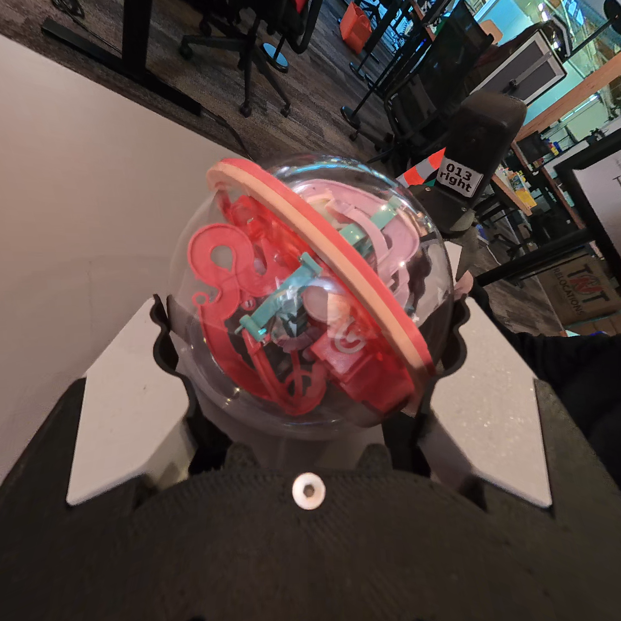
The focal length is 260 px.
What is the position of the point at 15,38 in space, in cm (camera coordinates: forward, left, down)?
(91.2, 103.4, -95.2)

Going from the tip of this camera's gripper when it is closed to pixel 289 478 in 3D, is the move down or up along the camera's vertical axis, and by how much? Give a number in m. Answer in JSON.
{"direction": "down", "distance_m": 0.048}

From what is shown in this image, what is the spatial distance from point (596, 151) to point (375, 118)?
3157 millimetres

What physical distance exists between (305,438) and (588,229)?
1.757 ft

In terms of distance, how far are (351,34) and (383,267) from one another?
4.646m

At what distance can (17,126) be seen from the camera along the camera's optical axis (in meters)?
0.189

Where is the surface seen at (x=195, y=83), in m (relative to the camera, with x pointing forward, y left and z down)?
(1.379, 0.607, -1.201)

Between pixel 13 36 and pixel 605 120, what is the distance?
24.049 ft

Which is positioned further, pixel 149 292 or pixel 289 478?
pixel 149 292

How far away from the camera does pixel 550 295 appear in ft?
14.758

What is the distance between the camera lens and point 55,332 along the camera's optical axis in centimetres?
15.9

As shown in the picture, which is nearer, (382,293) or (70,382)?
(382,293)

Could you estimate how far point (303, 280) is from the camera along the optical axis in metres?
0.095

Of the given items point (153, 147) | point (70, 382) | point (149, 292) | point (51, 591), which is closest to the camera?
point (51, 591)

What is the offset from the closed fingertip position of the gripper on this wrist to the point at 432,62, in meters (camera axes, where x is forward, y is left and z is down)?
(1.619, -0.832, -1.670)

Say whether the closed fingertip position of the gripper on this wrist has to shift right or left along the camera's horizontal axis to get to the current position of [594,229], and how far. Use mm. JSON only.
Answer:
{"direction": "right", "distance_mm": 425}

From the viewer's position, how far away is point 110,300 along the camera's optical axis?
0.182 meters

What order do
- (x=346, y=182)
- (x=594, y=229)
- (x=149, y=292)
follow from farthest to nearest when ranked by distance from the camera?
1. (x=594, y=229)
2. (x=149, y=292)
3. (x=346, y=182)

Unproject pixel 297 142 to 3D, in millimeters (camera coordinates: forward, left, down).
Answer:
(1755, 88, -1134)

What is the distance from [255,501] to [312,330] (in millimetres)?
58

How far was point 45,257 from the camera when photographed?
0.170m

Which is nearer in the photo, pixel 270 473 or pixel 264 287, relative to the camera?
pixel 270 473

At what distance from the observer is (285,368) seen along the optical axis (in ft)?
0.334

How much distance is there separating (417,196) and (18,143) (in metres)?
0.320

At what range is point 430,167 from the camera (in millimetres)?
1252

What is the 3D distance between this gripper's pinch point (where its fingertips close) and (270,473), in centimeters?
11.1

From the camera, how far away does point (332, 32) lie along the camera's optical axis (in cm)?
317.7
